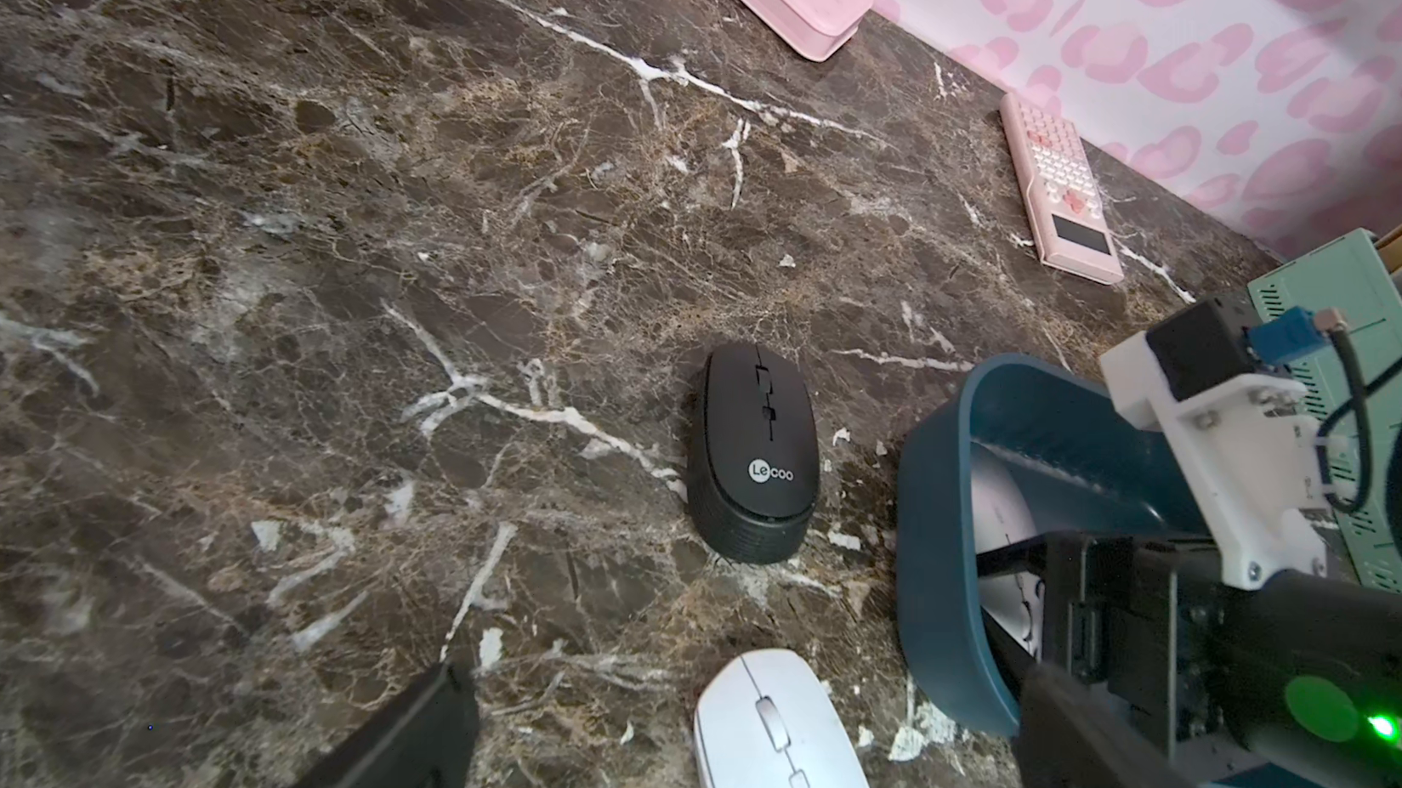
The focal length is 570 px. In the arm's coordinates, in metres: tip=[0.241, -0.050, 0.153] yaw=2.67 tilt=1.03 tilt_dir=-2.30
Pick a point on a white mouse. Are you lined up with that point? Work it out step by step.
White mouse: at (780, 772)
Going straight down, the gripper lands at: (591, 702)
Offset right in the image: about 0.064 m
Offset up in the image: about -0.020 m
Image right, in the arm's axes = (cos(yaw), sin(yaw)) = (cos(2.67), sin(2.67)) = (-0.891, 0.454)
Image up, in the arm's axes = (-sin(yaw), cos(yaw)) = (-0.454, -0.891)
Move = offset right * image right + offset up * image up = 0.064 * (-0.891, 0.454) + (-0.020) * (-0.454, -0.891) = (-0.048, 0.047) m
Target = tip + move = (0.241, -0.050) + (-0.048, 0.047) = (0.193, -0.003) m
Length of the move = sqrt((-0.048)^2 + 0.047^2) = 0.067 m
Lined up (within 0.02 m)? 0.067 >= 0.02, so no
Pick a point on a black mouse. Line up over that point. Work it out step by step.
Black mouse: at (752, 453)
Going straight down, the gripper lands at: (591, 702)
Offset right in the image: about 0.051 m
Offset up in the image: about 0.087 m
Image right, in the arm's axes = (cos(yaw), sin(yaw)) = (cos(2.67), sin(2.67)) = (-0.891, 0.454)
Image up, in the arm's axes = (-sin(yaw), cos(yaw)) = (-0.454, -0.891)
Move = offset right * image right + offset up * image up = 0.051 * (-0.891, 0.454) + 0.087 * (-0.454, -0.891) = (-0.085, -0.054) m
Target = tip + move = (0.241, -0.050) + (-0.085, -0.054) = (0.156, -0.104) m
Length of the move = sqrt((-0.085)^2 + (-0.054)^2) = 0.101 m
Lined up before the move (within 0.02 m)? 0.101 >= 0.02, so no
